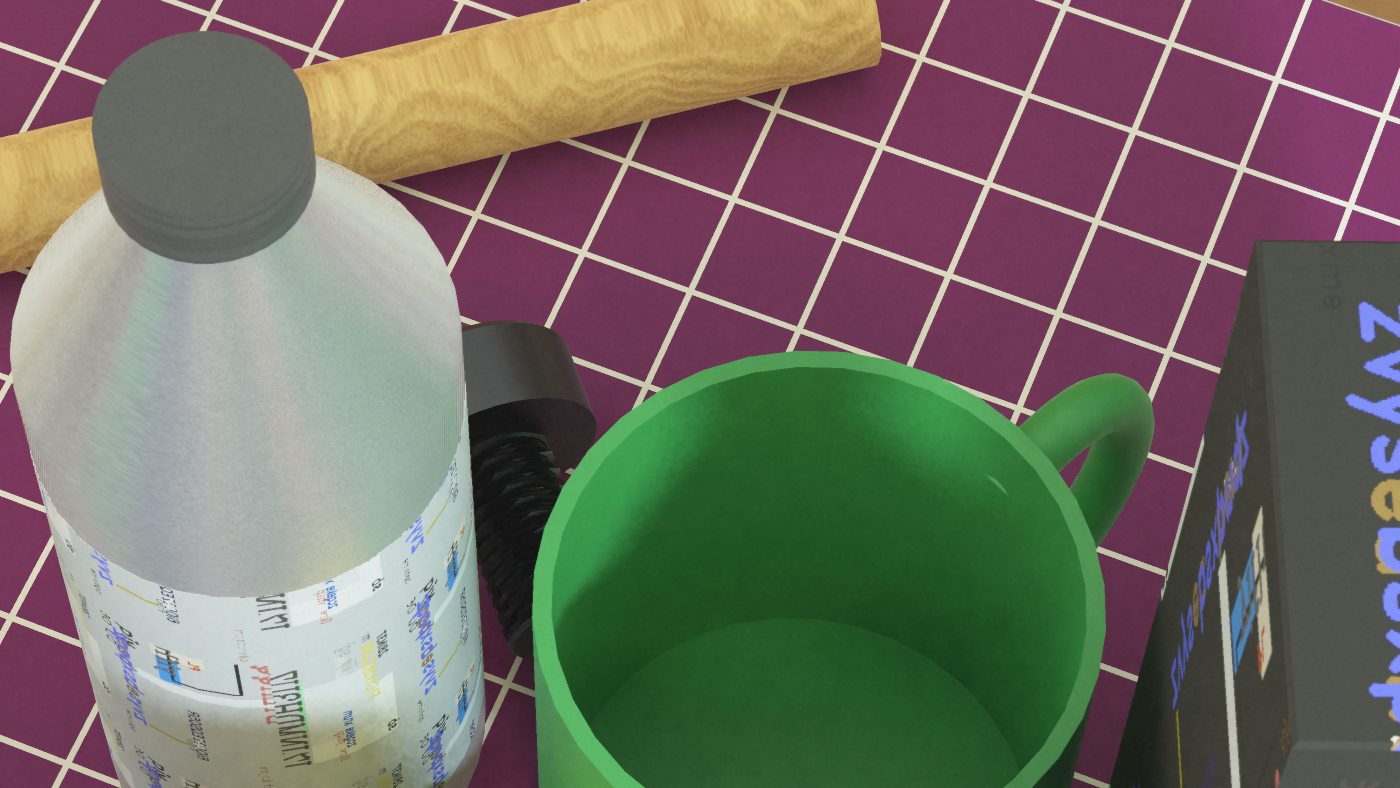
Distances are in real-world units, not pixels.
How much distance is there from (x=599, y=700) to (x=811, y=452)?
0.072 metres

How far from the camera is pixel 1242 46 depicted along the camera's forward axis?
2.678 feet

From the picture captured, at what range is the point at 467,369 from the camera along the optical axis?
735 millimetres

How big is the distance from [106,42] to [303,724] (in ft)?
0.648

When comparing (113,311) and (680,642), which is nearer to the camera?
(113,311)

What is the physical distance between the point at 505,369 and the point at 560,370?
0.012 m

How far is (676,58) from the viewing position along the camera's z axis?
2.577ft

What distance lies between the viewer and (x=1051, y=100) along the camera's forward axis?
2.655ft

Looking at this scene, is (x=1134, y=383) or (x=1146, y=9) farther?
(x=1146, y=9)

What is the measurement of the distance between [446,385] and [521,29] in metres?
0.182

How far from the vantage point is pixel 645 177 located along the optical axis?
79.9 cm

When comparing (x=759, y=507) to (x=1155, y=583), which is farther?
(x=1155, y=583)

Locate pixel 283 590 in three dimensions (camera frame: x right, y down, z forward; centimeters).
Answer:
(-6.3, 3.0, 62.3)

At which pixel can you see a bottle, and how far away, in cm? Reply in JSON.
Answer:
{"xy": [254, 444], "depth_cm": 59.7}

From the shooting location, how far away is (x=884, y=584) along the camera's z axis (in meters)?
0.731

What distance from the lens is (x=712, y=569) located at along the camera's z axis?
72.6 centimetres

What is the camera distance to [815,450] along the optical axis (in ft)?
2.272

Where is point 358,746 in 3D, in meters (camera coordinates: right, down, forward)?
(-0.056, 0.058, 0.680)
